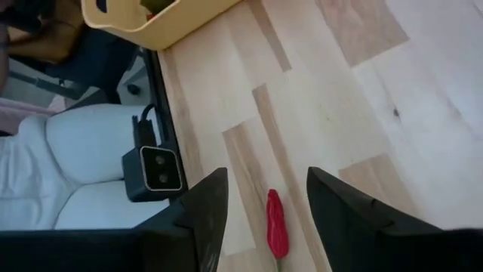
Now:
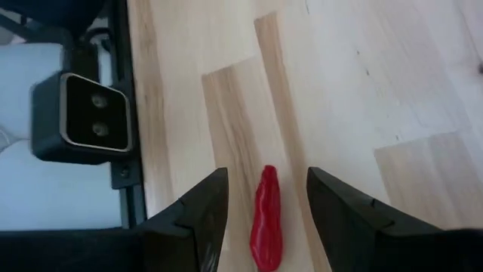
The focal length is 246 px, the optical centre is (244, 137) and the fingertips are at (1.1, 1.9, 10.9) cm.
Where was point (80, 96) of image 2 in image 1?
[150, 159]
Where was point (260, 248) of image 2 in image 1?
[274, 242]
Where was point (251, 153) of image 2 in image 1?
[261, 182]
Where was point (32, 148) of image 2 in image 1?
[127, 195]
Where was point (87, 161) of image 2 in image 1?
[157, 199]
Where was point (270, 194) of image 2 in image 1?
[275, 207]
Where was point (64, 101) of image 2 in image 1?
[143, 165]
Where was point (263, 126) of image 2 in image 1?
[266, 163]
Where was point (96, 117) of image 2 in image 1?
[160, 171]
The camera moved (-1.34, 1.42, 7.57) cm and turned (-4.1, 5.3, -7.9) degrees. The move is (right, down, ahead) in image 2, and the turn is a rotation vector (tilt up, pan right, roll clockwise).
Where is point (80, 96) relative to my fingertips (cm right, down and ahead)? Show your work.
In image 1: (150, 159)
Lens distortion: small
Corrected for the turn = (150, 159) rotated by (4.1, -5.3, 7.9) degrees = (122, 127)
Disparity in x = 122 - 80 = 42 px
Pixels from centre = 122 - 244 = -122 px
Depth = (focal length · move right - pixels from centre · move ahead) / disparity = (246 · (-1.34) - (-122) · 7.57) / 42 = (-329.64 - (-923.54)) / 42 = 593.9 / 42 = 14.1 cm
Right of the camera = (x - centre x) · depth / focal length = (80 - 244) · 14.1 / 246 = -9.4 cm
Down from the camera = (y - centre y) · depth / focal length = (96 - 137) · 14.1 / 246 = -2.4 cm
Offset = (right, down, depth) - fingertips = (-9.4, -2.4, 14.1) - (1.1, 1.9, 10.9) = (-10.5, -4.3, 3.2) cm
Would the fingertips close on that exact spot? no
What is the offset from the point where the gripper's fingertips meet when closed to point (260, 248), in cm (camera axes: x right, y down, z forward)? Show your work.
In image 1: (274, 242)
Lens distortion: small
Corrected for the turn = (274, 242) rotated by (4.1, -5.3, 7.9) degrees = (238, 223)
Disparity in y = 223 - 248 = -25 px
Pixels from centre = 223 - 137 = 86 px
Depth = (focal length · move down - pixels from centre · move ahead) / disparity = (246 · 1.42 - 86 · 7.57) / (-25) = (349.32 - 651.02) / (-25) = -301.7 / (-25) = 12.1 cm
Right of the camera = (x - centre x) · depth / focal length = (260 - 244) · 12.1 / 246 = 0.8 cm
Down from the camera = (y - centre y) · depth / focal length = (248 - 137) · 12.1 / 246 = 5.5 cm
Offset = (right, down, depth) - fingertips = (0.8, 5.5, 12.1) - (1.1, 1.9, 10.9) = (-0.3, 3.6, 1.2) cm
Would the fingertips close on that exact spot? no
